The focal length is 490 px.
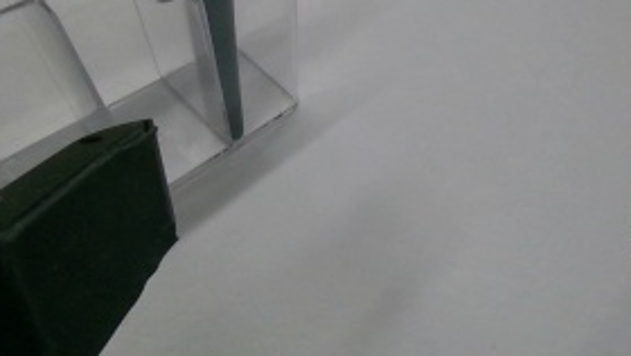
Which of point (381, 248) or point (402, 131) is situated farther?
point (402, 131)

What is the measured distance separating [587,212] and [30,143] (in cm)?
21.8

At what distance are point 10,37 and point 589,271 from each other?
216 mm

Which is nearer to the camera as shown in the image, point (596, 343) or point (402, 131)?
point (596, 343)

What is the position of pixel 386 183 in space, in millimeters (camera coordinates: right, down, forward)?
(33, 3, 221)

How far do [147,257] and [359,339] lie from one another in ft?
0.383

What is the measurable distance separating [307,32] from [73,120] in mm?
149

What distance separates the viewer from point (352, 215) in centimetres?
21.2

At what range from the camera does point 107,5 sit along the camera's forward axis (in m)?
0.143

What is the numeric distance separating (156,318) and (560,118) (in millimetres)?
212

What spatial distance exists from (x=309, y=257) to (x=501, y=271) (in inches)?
3.15

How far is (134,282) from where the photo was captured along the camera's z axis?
0.269ft

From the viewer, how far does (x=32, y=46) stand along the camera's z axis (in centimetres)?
13.7

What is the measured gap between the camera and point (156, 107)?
183 millimetres

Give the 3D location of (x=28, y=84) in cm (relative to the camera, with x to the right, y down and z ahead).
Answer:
(-7.7, -2.5, 14.4)

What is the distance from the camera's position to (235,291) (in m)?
0.194

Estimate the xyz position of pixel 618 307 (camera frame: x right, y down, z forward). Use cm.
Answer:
(12.5, 5.4, 18.6)

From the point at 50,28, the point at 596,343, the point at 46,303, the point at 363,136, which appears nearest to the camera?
the point at 46,303

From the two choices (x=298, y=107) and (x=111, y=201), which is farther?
(x=298, y=107)

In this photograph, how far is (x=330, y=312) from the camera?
0.189 m

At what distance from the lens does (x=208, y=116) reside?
0.205m

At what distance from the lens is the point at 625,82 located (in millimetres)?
258

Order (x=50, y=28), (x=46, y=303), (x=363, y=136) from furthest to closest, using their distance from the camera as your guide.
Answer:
(x=363, y=136) > (x=50, y=28) > (x=46, y=303)
